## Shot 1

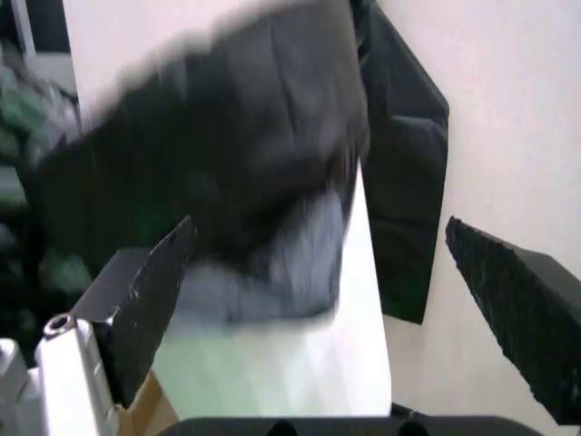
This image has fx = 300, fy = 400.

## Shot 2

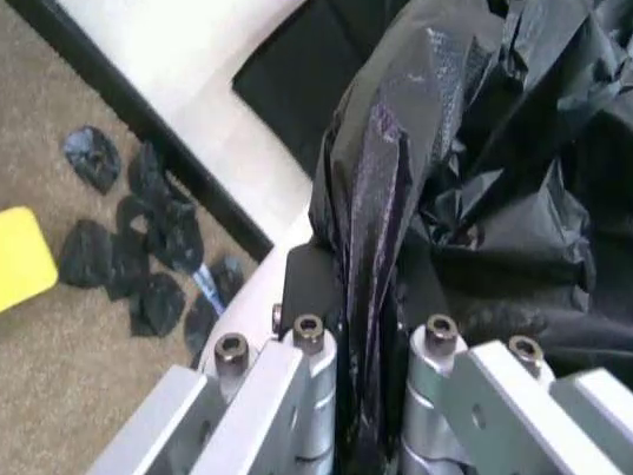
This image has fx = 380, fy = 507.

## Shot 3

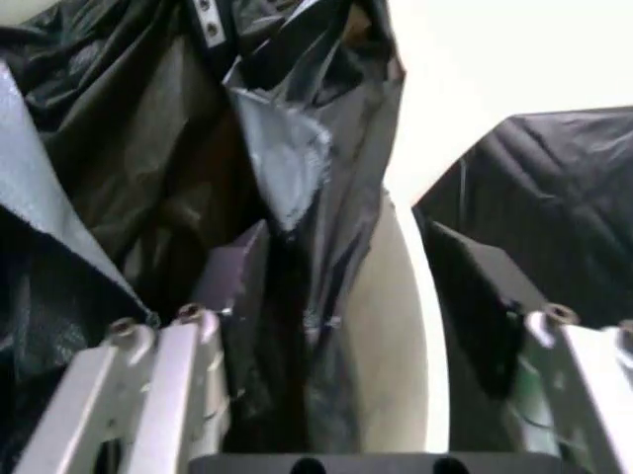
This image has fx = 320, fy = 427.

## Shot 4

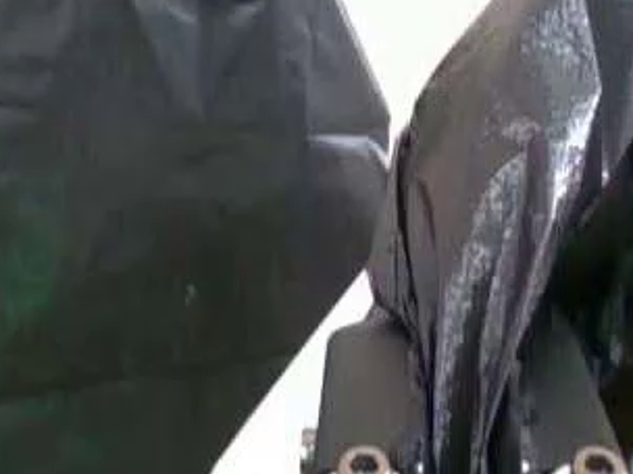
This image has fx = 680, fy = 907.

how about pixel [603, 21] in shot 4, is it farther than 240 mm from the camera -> no
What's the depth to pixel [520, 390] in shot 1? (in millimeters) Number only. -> 452
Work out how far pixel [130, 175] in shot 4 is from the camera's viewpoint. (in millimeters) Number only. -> 375
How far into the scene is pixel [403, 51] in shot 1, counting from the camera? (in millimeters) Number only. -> 402
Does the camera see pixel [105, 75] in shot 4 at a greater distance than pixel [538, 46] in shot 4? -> yes
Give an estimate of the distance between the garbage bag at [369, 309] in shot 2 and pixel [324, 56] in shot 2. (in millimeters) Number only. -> 280
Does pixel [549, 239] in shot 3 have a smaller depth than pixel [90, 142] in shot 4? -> yes
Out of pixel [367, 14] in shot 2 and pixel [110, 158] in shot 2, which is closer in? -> pixel [367, 14] in shot 2
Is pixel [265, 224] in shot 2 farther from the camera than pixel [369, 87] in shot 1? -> yes
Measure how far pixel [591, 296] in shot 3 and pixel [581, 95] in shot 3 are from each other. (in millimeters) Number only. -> 149
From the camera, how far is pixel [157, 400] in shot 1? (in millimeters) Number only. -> 594
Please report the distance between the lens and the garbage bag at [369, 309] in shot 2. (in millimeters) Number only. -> 97
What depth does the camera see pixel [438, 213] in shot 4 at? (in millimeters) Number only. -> 108
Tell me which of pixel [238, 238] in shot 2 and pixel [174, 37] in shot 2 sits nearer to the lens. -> pixel [174, 37] in shot 2
